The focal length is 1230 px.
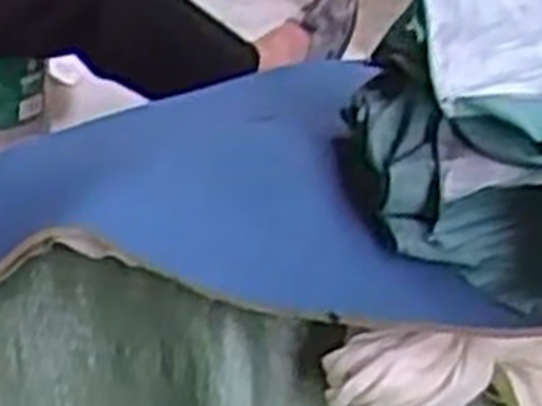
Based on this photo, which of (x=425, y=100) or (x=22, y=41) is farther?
(x=22, y=41)

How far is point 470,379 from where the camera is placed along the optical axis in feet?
2.518

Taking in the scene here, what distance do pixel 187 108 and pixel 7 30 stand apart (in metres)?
0.395

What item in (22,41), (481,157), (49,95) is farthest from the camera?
(49,95)

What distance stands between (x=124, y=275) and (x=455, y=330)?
231mm

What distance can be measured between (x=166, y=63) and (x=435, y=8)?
2.390 feet

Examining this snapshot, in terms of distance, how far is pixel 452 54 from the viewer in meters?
0.785

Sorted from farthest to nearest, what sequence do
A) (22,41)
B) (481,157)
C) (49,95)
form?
(49,95) → (22,41) → (481,157)

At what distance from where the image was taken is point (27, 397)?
33.54 inches

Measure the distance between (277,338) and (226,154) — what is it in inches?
6.40

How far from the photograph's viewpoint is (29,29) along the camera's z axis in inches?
53.03

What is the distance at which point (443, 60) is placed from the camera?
788 millimetres

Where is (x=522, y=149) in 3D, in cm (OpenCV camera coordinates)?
(15.3, -3.3, 77.2)

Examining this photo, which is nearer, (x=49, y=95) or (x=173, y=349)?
(x=173, y=349)

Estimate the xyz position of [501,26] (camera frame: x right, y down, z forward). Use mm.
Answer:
(146, -112, 797)

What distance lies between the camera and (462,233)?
0.772m

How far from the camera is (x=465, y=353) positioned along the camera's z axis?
754 millimetres

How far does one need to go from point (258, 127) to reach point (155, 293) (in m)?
0.165

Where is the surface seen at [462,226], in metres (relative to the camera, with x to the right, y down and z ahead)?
(0.117, 0.015, 0.770)

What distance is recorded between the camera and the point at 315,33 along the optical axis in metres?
1.627

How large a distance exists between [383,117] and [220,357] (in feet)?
0.614

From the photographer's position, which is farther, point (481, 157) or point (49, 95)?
point (49, 95)

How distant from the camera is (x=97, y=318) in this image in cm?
84.9
